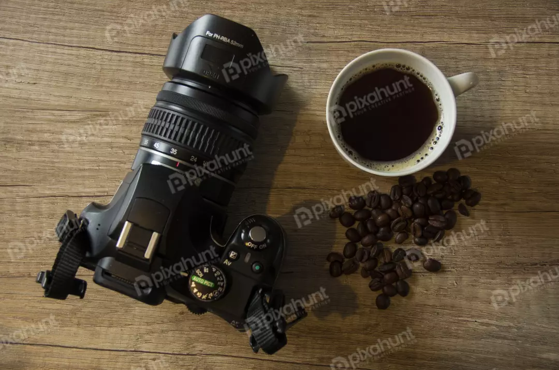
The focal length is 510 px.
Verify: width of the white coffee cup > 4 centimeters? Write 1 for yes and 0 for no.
1
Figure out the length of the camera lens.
10.8 centimeters
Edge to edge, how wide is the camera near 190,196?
14.0 centimeters
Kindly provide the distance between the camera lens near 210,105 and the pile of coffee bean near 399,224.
16.5 centimeters
